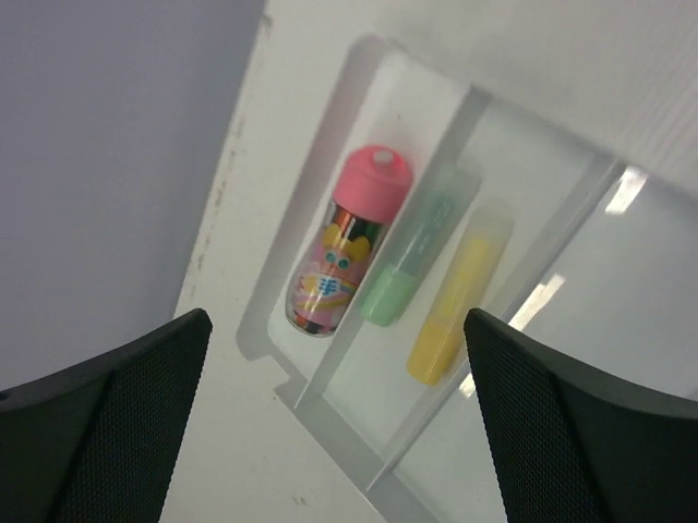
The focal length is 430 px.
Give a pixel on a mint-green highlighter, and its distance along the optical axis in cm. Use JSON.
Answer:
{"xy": [408, 268], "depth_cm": 26.9}

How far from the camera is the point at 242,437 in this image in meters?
0.434

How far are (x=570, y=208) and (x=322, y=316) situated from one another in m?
0.164

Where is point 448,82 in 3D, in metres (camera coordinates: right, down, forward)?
(0.055, -0.109, 0.253)

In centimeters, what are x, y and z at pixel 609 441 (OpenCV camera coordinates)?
(4.1, 2.9, 6.8)

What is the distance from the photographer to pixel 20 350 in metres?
0.404

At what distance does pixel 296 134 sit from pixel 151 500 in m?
0.279

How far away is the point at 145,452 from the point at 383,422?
23.8cm

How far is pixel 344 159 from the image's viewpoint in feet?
0.995

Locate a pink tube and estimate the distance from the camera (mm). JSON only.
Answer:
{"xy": [348, 262], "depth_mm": 272}

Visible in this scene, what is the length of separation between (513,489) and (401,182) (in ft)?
0.610

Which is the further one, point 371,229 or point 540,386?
point 371,229

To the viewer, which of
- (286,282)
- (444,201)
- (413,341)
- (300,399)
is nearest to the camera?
(444,201)

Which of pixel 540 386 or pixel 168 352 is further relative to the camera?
pixel 168 352

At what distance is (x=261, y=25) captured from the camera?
341 millimetres

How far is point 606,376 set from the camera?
0.285 feet

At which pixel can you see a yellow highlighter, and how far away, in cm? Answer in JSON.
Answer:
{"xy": [459, 300], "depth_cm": 25.5}

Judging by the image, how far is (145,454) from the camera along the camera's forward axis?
0.338 feet

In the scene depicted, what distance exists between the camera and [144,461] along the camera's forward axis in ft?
0.337

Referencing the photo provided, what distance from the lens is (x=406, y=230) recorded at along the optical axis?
0.261 meters
